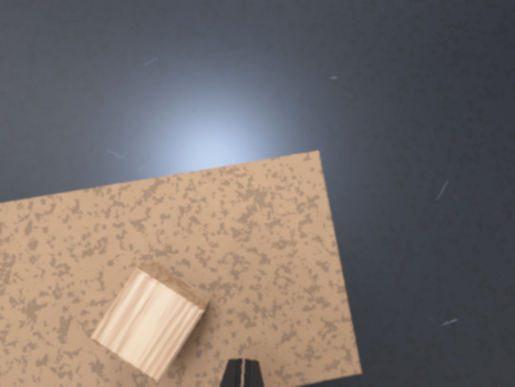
1. Quick sanity check: is the cube seen at [151, 319] closer than 2.8cm to the end effector tips? Reply YES or NO.
NO
2. Quick sanity check: is the box seen at [195, 234] closer than 10cm to the end effector tips? Reply YES or NO.
YES
3. Quick sanity check: is the spot at pixel [494, 13] closer than 40cm to the end effector tips? Reply YES or NO.
YES
4. Quick sanity check: is the spot at pixel [276, 132] closer than 5.1cm to the end effector tips? Reply YES or NO.
NO
5. Quick sanity check: is the spot at pixel [92, 196] closer than 20cm to the end effector tips? Reply YES or NO.
YES
